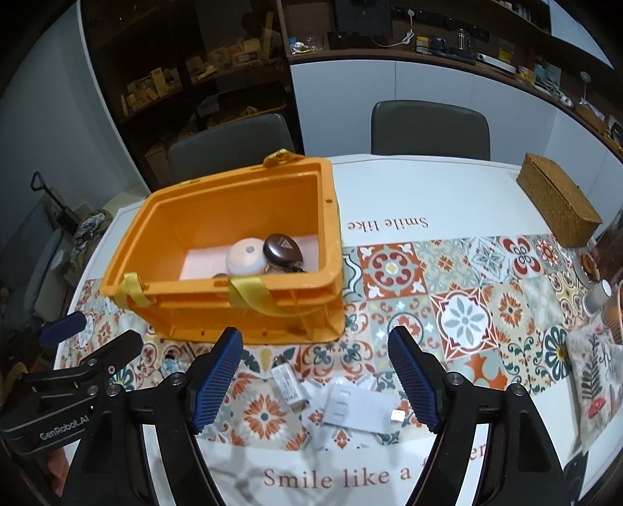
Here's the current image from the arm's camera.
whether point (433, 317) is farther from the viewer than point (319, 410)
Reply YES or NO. YES
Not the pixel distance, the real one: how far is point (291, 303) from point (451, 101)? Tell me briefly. About 109.0 cm apart.
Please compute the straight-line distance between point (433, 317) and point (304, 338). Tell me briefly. Looks like 17.7 cm.
